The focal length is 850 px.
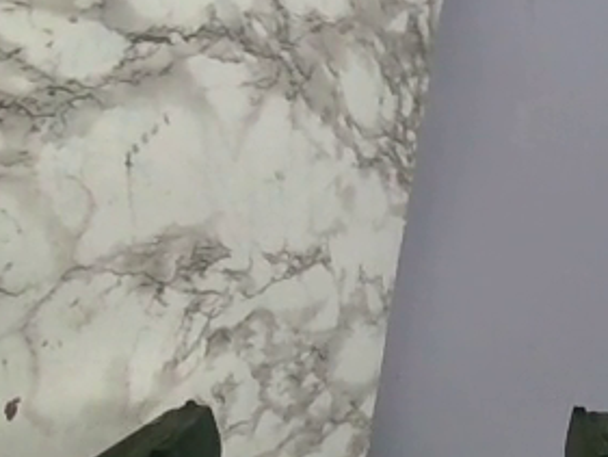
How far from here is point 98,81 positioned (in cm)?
38.7

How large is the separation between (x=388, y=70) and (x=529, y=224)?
0.631 ft

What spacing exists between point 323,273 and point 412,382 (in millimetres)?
212

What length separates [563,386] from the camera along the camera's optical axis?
72.7cm

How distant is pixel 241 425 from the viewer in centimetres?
54.7

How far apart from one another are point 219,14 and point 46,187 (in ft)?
0.478

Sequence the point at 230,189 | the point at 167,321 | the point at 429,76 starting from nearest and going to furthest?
1. the point at 167,321
2. the point at 230,189
3. the point at 429,76

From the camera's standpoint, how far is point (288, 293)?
1.906 ft

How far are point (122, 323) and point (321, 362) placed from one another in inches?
9.91

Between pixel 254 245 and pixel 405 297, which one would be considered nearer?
pixel 254 245

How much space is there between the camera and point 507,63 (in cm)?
76.5

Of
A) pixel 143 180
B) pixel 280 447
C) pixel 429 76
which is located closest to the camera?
pixel 143 180

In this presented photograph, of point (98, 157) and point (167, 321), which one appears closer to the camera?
point (98, 157)

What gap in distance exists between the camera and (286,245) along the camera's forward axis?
22.32 inches

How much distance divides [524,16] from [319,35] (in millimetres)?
278

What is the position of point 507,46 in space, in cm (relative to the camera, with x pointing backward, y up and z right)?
(-76.5, 16.3, 18.3)

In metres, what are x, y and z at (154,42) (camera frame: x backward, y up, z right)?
(-0.416, 0.085, -0.067)

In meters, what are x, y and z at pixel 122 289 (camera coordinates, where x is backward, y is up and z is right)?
(-0.421, -0.030, -0.086)

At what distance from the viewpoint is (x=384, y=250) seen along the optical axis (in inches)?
28.95

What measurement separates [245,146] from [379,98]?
0.199 m

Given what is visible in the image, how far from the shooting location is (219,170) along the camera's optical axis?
483 mm

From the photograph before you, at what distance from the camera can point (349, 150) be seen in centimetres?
63.6

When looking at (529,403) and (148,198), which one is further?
(529,403)
